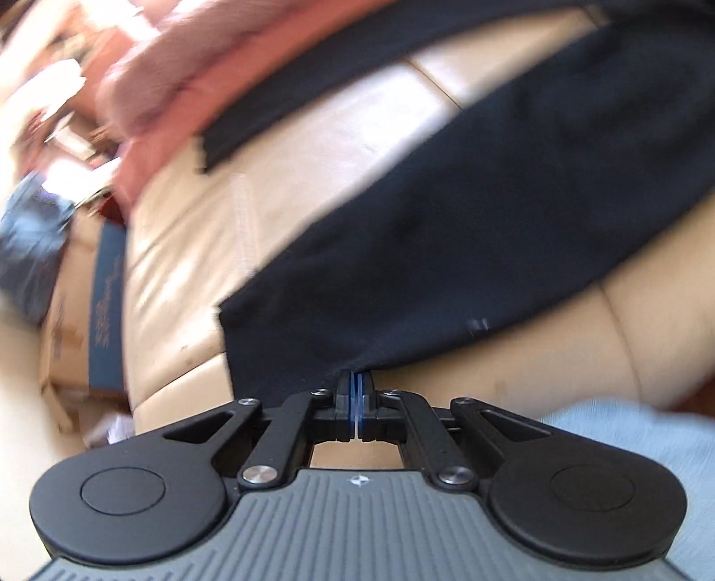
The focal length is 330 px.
How far does point (164, 402) lie from the point of view of this shot? Report lengths in inches. Digits only. 10
Depth-wise, which is further back, point (186, 134) or point (445, 244)? point (186, 134)
Does point (368, 255) sit beyond the 20 inches mark from the camera? Yes or no? No
Point (526, 42) is how far from the camera? Report lengths in inches. Digits only. 7
